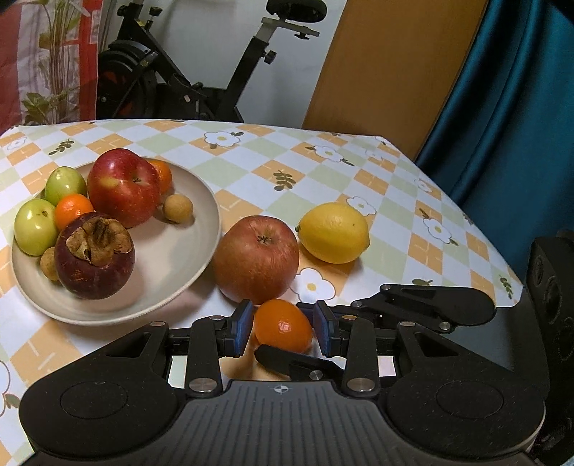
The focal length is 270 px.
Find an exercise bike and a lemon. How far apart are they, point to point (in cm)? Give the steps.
Exercise bike: pixel (132, 62), depth: about 75.7 cm
Lemon: pixel (333, 230), depth: about 21.9 cm
Gap in the image plane: about 94.6 cm
Depth gap = 75.7 - 21.9 = 53.8 cm
Distance = sqrt(gap in the image plane^2 + depth gap^2) = sqrt(94.6^2 + 53.8^2) = 108.8 cm
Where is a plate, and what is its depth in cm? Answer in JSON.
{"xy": [172, 254], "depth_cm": 20.6}
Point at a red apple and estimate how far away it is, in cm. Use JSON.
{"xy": [122, 180], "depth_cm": 17.1}
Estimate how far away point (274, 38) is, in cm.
91.7
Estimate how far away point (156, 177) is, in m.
0.205
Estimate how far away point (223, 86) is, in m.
1.091
